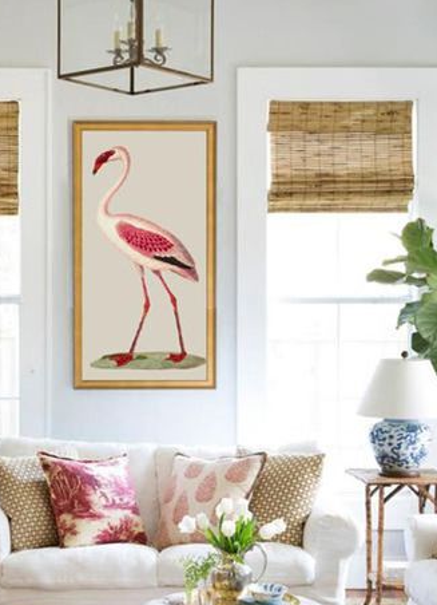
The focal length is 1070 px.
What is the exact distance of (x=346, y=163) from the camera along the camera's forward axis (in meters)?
5.69

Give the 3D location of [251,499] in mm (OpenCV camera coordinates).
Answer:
(147, 867, 4672)

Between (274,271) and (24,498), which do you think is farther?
(274,271)

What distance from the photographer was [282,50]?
5.67m

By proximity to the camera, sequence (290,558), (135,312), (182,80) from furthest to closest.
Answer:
(135,312) → (290,558) → (182,80)

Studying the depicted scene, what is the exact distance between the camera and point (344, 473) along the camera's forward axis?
5.63 meters

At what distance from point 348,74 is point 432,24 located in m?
0.53

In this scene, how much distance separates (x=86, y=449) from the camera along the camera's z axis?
496 centimetres

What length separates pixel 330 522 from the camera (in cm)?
446

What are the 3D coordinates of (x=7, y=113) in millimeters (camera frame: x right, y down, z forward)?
(-1107, -990, 5620)

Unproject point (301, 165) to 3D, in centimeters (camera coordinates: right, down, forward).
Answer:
(44, -72, 567)

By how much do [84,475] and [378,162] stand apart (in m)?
2.33

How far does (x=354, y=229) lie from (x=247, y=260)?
607 mm

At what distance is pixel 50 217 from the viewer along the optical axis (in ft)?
18.3

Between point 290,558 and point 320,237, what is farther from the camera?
point 320,237

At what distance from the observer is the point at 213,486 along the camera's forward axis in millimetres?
4652

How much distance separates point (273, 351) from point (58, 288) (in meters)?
1.19

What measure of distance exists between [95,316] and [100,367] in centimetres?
27

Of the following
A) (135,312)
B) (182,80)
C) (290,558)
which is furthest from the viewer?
(135,312)

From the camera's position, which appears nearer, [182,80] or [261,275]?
[182,80]

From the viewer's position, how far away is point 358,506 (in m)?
5.65

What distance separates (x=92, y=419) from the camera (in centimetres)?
559

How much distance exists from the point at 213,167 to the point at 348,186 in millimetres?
721
